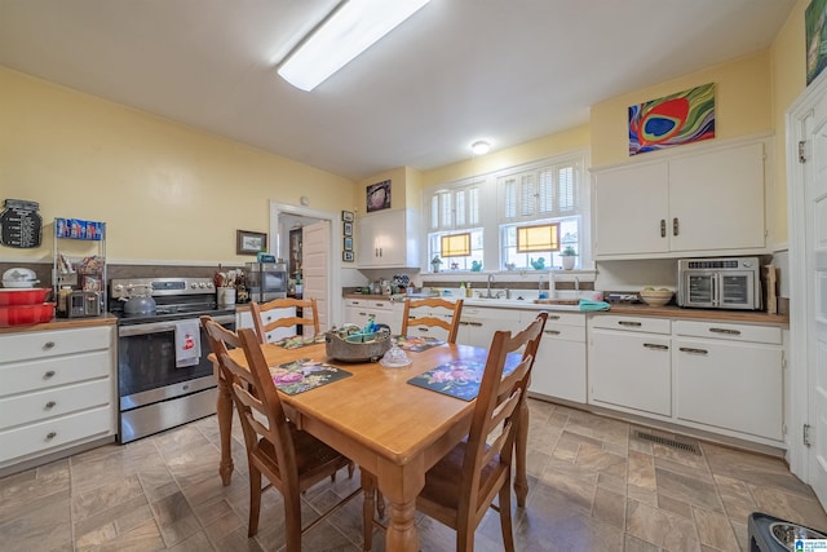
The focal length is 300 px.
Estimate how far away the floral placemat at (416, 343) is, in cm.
177.0
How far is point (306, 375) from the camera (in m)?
1.25
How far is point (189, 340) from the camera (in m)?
2.36
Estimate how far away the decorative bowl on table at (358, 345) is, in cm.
140.5
